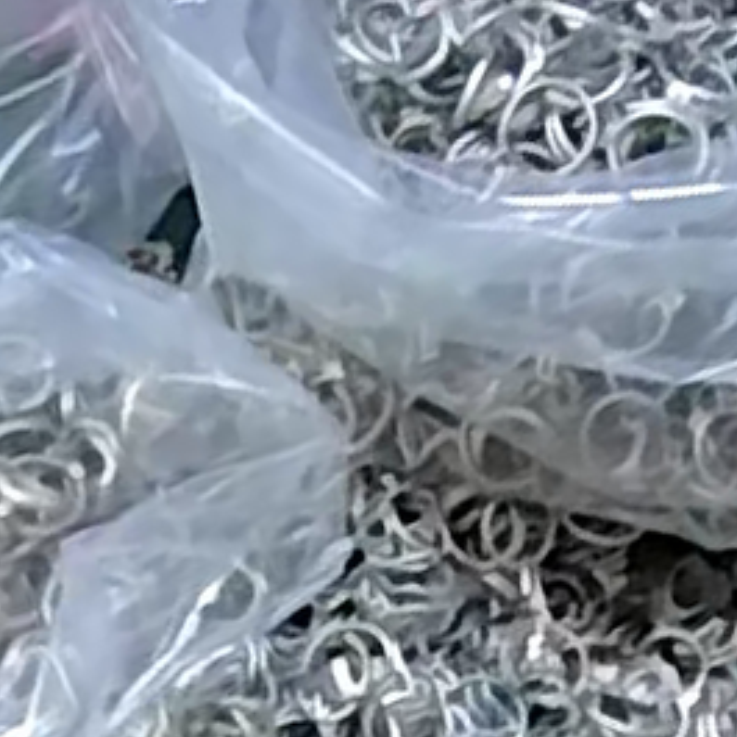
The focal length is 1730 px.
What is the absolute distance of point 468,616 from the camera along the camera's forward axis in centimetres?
44.6

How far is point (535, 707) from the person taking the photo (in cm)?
43.7

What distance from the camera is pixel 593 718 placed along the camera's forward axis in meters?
0.430

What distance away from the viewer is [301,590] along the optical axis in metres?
0.416

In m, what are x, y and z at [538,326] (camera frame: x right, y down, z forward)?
(0.036, -0.009, 0.366)

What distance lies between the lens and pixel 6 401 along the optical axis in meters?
0.417

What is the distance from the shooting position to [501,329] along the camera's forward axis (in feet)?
1.205

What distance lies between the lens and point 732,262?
0.359 m

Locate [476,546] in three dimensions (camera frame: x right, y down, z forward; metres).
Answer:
(0.027, 0.044, 0.427)

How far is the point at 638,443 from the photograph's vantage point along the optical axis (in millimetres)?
379

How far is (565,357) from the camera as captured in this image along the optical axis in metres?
0.367
